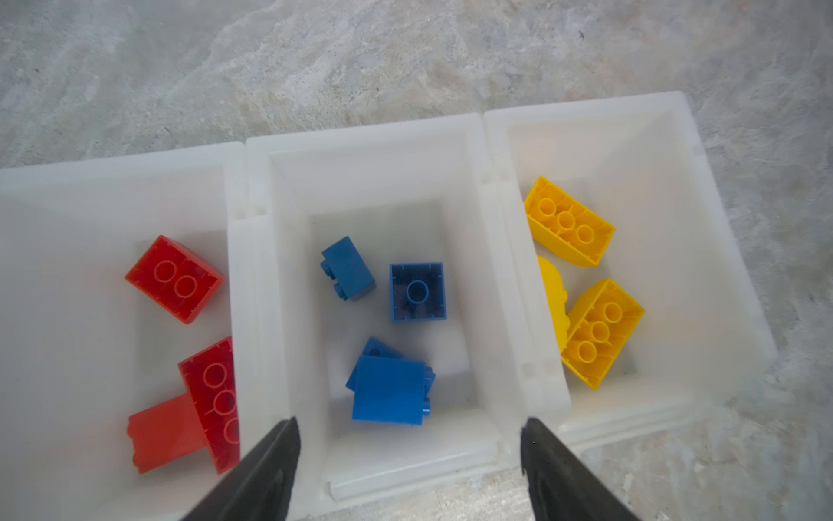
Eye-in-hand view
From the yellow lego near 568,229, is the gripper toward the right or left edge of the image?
left

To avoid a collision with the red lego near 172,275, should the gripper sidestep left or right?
right

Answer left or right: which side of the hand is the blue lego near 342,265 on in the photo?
left

